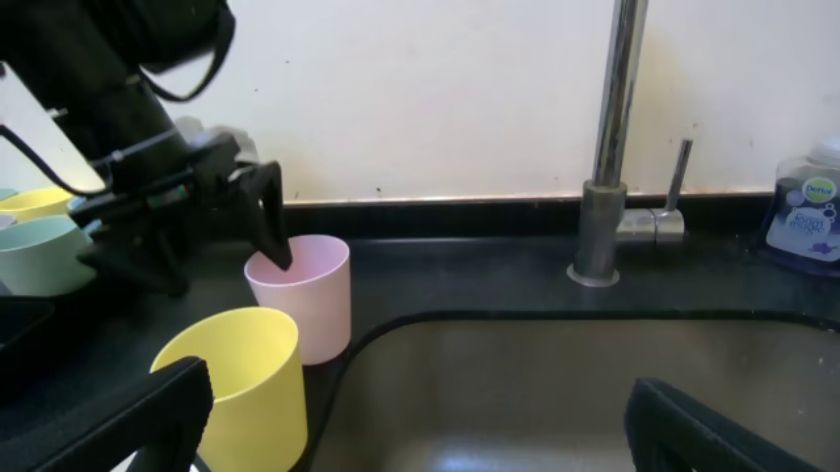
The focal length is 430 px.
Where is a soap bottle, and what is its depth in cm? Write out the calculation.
Pixel: (801, 230)
Opposite edges: (798, 157), (798, 269)
Apparent span = 269 - 157 = 112 px
Actual span ≈ 11.1 cm
Depth = focal length · actual span / apparent span = 430 · 11.1 / 112 = 42.6 cm
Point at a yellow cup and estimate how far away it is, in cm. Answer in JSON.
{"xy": [243, 340], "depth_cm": 26.9}
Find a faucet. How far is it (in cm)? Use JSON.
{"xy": [610, 223], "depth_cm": 39.0}
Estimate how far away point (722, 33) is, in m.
0.43
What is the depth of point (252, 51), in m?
0.46
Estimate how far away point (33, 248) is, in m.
0.37
